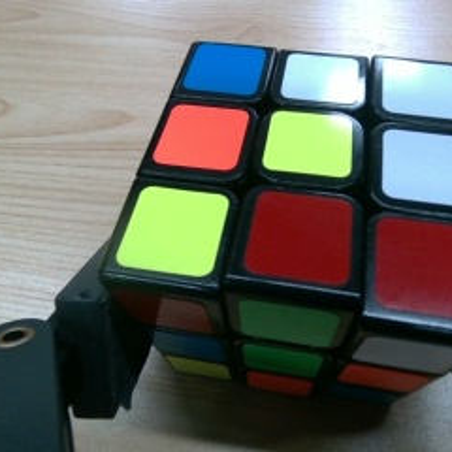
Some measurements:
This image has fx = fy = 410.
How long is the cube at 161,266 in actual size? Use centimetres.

2.3

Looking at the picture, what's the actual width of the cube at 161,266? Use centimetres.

1.6

